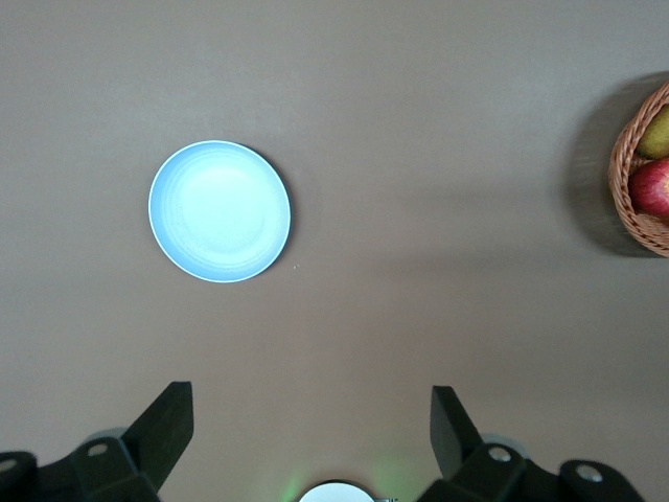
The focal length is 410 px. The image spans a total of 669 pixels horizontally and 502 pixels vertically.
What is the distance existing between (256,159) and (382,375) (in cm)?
38.0

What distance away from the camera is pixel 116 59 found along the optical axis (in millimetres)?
543

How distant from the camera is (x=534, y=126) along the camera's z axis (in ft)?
1.80

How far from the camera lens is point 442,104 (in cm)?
54.5

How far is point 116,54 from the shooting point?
542 mm

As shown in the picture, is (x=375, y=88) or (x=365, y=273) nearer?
(x=375, y=88)

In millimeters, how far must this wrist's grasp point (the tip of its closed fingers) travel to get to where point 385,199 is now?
444

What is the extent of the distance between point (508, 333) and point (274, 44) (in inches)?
21.05

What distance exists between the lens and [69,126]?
56.5 centimetres

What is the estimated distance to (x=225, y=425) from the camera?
26.43 inches

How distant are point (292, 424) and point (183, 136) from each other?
47.8cm

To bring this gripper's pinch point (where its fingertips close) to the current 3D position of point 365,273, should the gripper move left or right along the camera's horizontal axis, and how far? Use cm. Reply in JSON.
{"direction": "right", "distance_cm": 5.1}

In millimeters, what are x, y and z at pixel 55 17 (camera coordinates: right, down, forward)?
(-373, -315, 533)

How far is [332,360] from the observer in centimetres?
63.8

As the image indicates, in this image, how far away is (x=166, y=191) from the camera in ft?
1.88

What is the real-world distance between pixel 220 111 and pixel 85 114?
19.1 cm

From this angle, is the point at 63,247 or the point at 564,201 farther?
the point at 63,247

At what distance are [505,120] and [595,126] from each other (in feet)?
0.40

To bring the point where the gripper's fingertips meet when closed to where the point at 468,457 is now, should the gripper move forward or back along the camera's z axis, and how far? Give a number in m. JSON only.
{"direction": "back", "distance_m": 0.056}

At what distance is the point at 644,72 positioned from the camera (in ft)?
1.74

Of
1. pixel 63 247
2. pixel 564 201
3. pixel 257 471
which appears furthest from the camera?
pixel 257 471

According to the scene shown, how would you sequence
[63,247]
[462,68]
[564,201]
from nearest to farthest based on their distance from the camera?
[462,68], [564,201], [63,247]

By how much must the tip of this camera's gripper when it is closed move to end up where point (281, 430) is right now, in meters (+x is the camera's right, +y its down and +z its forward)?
(-0.083, 0.228, 0.506)

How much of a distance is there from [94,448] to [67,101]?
609mm

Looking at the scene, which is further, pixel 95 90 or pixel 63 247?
pixel 63 247

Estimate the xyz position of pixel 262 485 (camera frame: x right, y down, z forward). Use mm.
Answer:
(-130, 398, 696)

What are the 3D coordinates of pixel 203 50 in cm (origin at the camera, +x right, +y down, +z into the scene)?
(-18.0, -27.4, 53.8)
